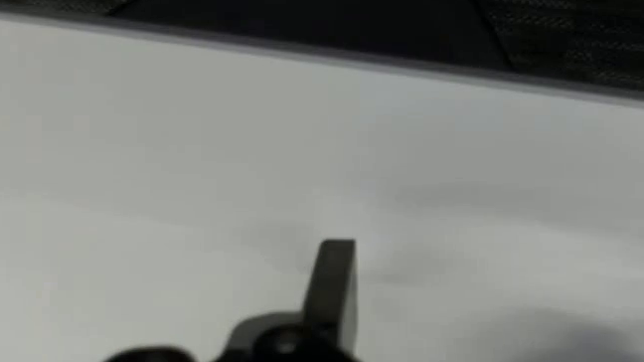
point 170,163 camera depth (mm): 174
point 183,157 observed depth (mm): 174
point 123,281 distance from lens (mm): 182
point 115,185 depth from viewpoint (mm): 178
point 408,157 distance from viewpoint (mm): 165
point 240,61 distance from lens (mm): 167
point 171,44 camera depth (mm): 169
